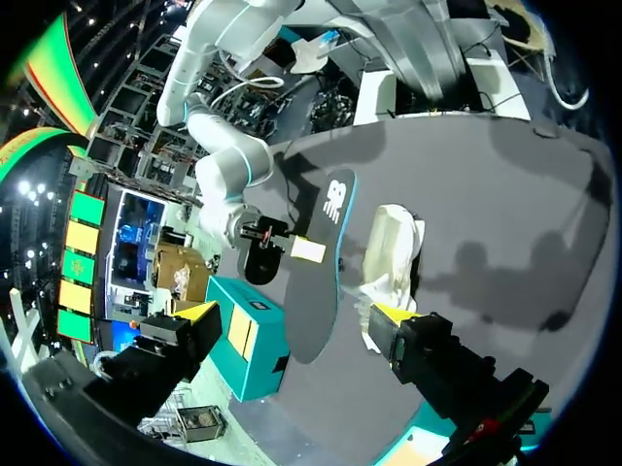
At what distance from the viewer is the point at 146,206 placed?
15.172ft

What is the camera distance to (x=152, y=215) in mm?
4777

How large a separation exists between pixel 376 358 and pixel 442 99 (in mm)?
918

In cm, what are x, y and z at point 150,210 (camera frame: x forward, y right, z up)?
(472.3, -443.5, 64.0)

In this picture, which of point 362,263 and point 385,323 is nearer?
point 385,323

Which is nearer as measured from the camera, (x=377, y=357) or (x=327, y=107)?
(x=377, y=357)

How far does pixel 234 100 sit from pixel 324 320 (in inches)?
112.22

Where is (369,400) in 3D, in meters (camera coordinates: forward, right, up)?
(0.337, 0.152, -0.387)

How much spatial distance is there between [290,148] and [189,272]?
2.439 m

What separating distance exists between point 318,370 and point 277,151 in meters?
0.833

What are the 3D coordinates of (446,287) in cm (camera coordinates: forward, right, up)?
(31.4, 27.3, -10.6)

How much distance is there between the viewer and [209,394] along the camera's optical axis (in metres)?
2.320

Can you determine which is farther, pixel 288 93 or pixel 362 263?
pixel 288 93

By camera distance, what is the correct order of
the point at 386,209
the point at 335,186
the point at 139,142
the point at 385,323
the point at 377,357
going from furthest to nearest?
the point at 139,142
the point at 377,357
the point at 386,209
the point at 335,186
the point at 385,323

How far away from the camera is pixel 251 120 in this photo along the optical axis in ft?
8.284

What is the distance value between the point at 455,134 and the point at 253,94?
2.992 metres

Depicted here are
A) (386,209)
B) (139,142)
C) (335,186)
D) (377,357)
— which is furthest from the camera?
(139,142)

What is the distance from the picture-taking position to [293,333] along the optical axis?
0.836 feet

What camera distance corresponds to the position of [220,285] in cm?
63.5

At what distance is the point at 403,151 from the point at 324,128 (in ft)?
4.717

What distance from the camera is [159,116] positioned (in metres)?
0.451

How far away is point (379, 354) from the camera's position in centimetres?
36.7

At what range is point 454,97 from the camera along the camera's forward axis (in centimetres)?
52.6
